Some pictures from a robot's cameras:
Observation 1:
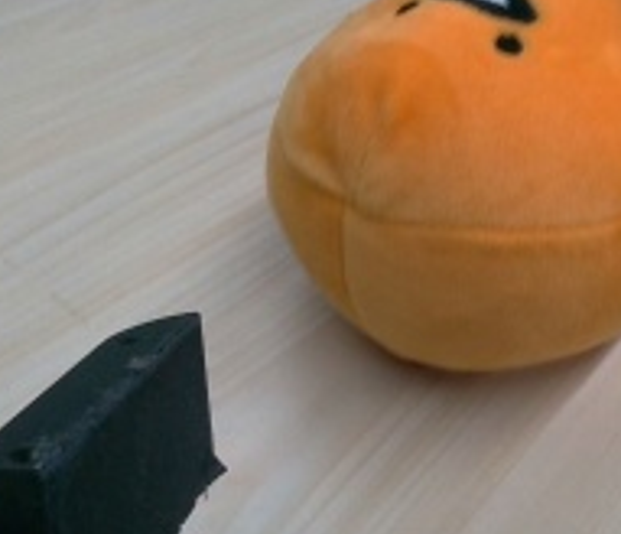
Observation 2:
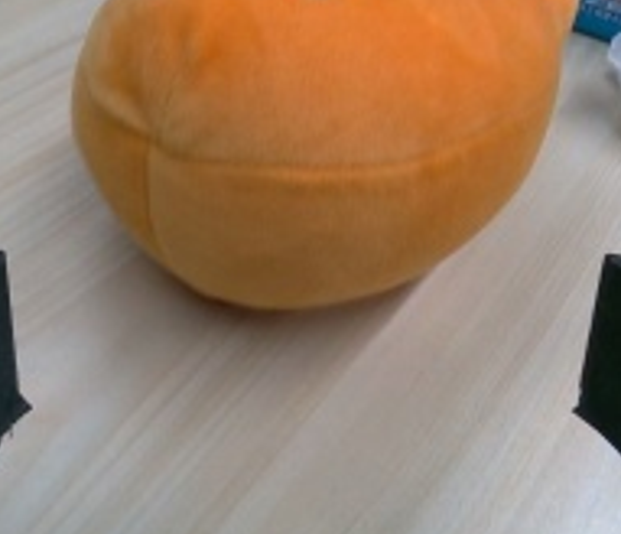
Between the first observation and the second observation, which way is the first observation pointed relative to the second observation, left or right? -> left
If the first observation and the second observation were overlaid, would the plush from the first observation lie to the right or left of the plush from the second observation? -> right
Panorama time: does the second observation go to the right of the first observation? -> yes
